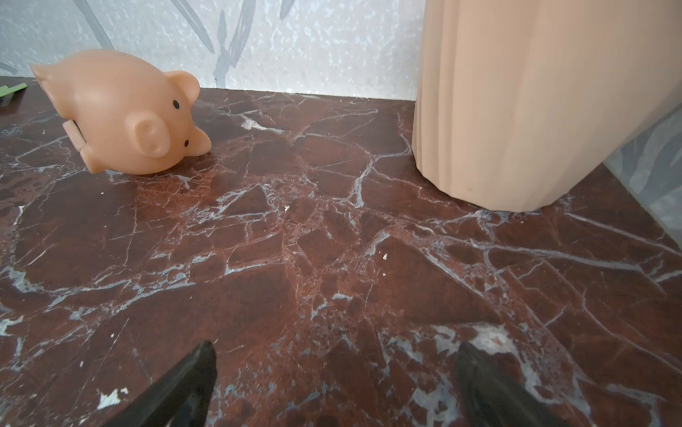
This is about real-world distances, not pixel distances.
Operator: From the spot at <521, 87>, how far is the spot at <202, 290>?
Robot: around 255 mm
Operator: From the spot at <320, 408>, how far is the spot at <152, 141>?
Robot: around 243 mm
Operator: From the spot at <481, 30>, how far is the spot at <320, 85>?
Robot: around 309 mm
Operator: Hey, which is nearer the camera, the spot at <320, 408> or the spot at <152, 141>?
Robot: the spot at <320, 408>
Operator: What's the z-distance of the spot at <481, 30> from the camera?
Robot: around 146 mm
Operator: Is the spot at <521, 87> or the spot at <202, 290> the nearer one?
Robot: the spot at <521, 87>
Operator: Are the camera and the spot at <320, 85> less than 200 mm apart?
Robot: no
